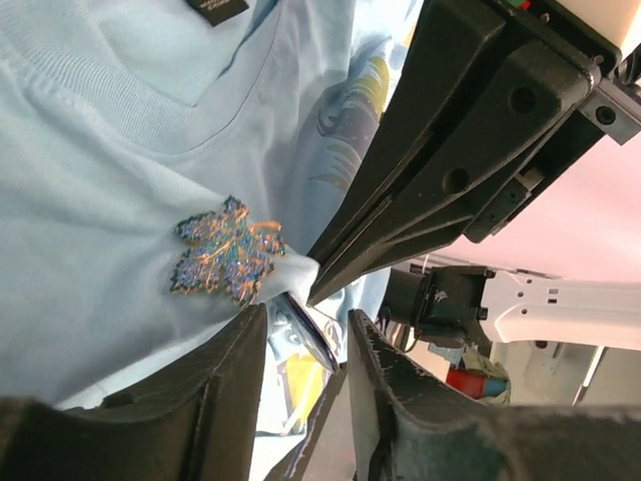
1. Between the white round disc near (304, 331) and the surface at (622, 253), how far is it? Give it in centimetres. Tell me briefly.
About 73.6 centimeters apart.
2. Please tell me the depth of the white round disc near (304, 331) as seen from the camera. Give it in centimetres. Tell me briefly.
The white round disc near (304, 331) sits about 17.6 centimeters away.
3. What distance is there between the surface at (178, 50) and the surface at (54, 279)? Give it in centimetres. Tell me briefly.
That's roughly 8.2 centimeters.
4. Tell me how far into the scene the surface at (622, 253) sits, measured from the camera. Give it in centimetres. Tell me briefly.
It's 70.6 centimeters away.
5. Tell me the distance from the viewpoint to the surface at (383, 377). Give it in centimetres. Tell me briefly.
It's about 8.9 centimeters away.
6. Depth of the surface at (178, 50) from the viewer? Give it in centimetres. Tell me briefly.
The camera is 14.3 centimeters from the surface at (178, 50).
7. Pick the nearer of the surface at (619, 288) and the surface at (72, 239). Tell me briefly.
The surface at (72, 239) is closer.
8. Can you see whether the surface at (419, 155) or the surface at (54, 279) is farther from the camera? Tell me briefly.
That would be the surface at (419, 155).
